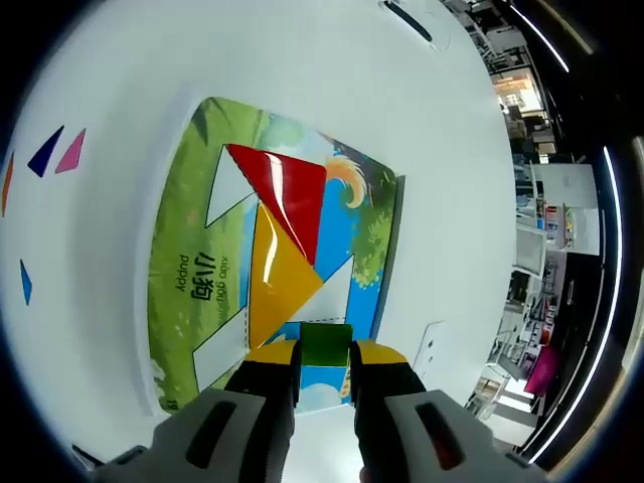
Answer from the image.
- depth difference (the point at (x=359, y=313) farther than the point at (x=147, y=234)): 6.6 cm
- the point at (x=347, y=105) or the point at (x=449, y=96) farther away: The point at (x=449, y=96)
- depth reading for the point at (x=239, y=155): 10.0 cm
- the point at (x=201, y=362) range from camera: 9.1 cm
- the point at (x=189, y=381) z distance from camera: 8.6 cm
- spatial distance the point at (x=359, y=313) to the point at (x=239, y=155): 12.6 cm
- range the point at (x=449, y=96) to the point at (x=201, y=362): 45.9 cm
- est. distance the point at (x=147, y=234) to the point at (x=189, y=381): 8.7 cm
